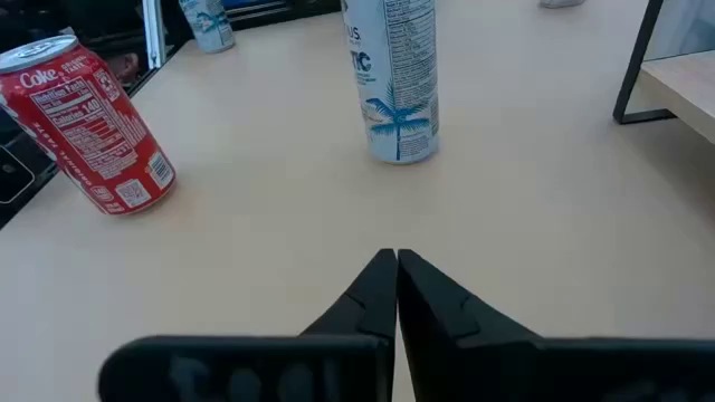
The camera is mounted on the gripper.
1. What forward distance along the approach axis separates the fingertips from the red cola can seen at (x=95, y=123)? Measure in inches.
5.8 in
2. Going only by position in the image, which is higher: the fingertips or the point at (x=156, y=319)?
the fingertips
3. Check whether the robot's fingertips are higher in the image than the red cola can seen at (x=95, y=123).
no
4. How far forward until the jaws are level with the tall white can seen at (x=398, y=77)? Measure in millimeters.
152 mm
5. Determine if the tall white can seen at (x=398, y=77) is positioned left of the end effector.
no
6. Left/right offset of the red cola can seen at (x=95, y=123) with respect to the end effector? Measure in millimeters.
189 mm left
